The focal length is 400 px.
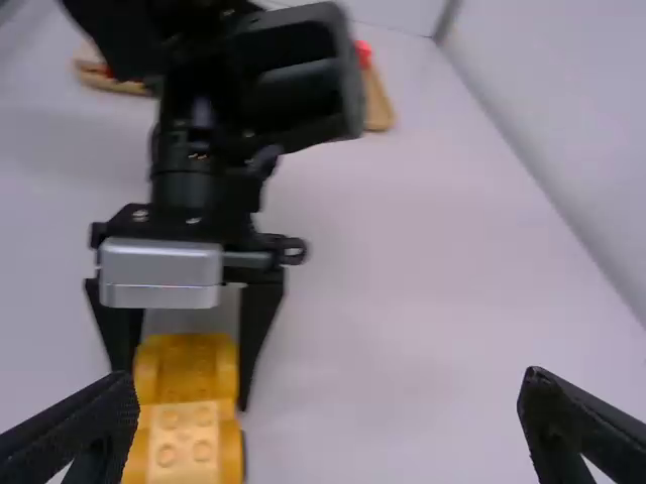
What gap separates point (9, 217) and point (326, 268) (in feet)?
0.801

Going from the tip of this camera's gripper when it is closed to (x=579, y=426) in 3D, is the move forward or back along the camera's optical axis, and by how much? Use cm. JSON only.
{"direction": "back", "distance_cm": 2.3}

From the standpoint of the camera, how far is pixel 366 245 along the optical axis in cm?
36.5

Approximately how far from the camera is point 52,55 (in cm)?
44.5

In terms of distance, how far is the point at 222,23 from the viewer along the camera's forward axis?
0.193 meters

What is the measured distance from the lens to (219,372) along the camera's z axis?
0.740ft

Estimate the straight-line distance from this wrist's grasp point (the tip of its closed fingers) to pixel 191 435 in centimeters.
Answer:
13.0

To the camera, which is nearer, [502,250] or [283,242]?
[283,242]

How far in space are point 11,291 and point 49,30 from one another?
15.31 inches

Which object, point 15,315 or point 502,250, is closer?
point 15,315

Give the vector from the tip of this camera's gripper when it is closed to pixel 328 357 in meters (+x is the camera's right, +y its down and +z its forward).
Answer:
(0.002, 0.044, 0.186)

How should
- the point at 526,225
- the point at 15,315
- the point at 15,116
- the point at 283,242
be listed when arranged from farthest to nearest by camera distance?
1. the point at 526,225
2. the point at 15,116
3. the point at 15,315
4. the point at 283,242

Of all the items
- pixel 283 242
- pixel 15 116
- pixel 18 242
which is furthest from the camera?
pixel 15 116

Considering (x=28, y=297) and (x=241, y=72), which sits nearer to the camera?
(x=241, y=72)

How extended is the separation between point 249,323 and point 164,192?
83 mm

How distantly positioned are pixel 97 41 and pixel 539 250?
42.7cm

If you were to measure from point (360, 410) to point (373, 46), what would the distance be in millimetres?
646

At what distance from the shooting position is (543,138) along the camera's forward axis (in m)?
0.543

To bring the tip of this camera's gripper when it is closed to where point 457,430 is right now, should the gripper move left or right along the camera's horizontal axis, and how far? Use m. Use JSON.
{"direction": "right", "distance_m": 0.090}

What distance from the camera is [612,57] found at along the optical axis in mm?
456

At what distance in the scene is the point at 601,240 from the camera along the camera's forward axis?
0.456m

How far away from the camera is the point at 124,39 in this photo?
0.611 ft

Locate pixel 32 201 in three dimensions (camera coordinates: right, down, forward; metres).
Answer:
(-0.229, -0.036, 0.307)

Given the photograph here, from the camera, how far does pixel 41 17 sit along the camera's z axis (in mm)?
492

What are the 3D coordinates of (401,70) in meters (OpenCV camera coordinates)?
(0.129, -0.296, 0.660)

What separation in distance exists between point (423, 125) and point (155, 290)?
1.567 ft

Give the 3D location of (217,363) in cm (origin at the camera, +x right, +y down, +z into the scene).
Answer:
(-6.2, 6.8, 22.8)
